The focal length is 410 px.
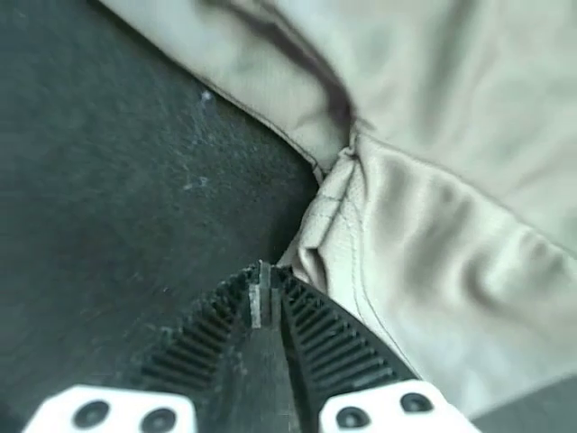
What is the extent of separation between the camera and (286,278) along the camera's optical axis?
0.415ft

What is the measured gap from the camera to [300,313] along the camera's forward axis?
109 mm

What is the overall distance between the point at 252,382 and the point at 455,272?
3.76 inches

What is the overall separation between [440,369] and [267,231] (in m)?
0.093

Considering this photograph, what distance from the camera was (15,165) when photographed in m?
0.149

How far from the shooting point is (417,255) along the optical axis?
15.7cm

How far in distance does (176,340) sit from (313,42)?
0.101 meters

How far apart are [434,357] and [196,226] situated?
0.362 feet

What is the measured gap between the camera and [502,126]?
150 millimetres

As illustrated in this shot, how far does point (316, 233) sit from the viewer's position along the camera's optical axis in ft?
0.481

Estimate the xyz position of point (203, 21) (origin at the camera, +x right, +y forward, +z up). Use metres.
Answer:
(-0.031, 0.137, 0.065)

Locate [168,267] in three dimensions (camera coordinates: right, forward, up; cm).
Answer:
(-5.1, 16.1, -2.0)

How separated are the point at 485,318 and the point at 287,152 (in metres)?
0.107

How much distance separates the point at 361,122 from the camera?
0.145 metres

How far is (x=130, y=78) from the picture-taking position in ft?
0.469

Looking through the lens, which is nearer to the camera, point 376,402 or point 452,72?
point 376,402

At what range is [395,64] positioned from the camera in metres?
0.142

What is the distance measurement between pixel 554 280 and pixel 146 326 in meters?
0.167

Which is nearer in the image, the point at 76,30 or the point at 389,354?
the point at 389,354

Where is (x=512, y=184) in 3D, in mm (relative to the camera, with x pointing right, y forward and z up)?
(82, 155, 12)
